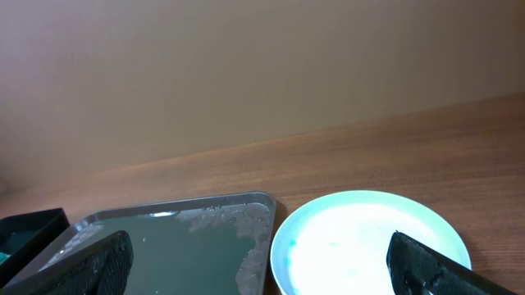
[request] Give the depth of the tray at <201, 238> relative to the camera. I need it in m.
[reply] 0.390 m
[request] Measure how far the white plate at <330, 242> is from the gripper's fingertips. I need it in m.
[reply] 0.247 m
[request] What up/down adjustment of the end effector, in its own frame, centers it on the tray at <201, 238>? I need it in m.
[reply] Down: 0.213 m
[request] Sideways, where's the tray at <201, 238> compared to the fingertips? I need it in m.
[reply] Left: 0.088 m
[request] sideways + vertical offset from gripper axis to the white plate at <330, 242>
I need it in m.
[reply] Right: 0.083 m, down: 0.163 m
